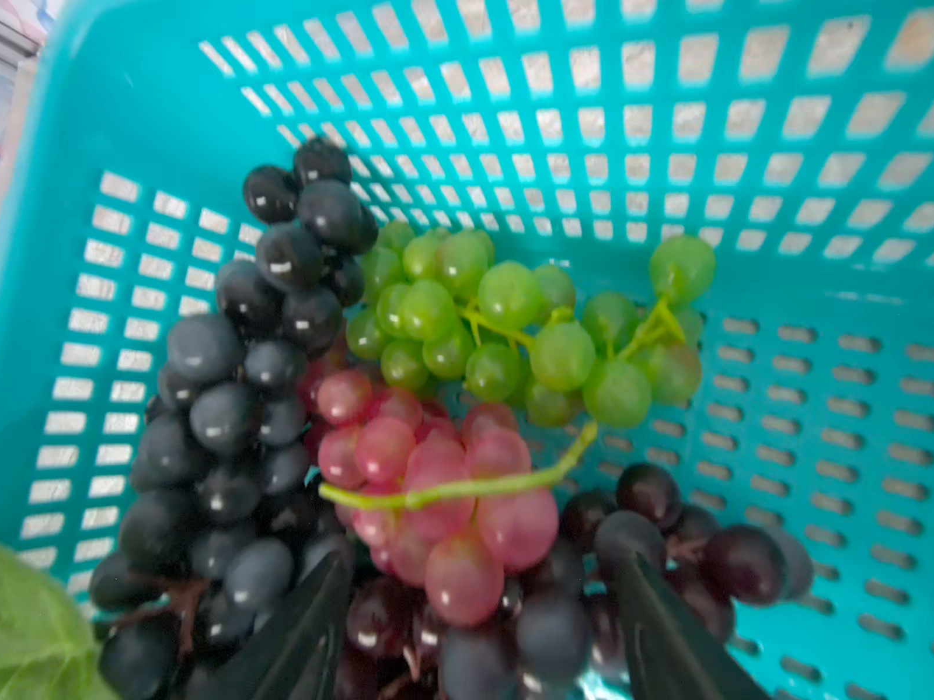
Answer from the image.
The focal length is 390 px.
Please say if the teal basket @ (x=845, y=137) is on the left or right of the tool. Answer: Right
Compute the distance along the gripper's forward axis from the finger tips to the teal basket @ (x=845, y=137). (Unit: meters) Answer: Approximately 0.028 meters
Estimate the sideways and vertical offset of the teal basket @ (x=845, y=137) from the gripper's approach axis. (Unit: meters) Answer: Right by 0.070 meters and up by 0.088 meters
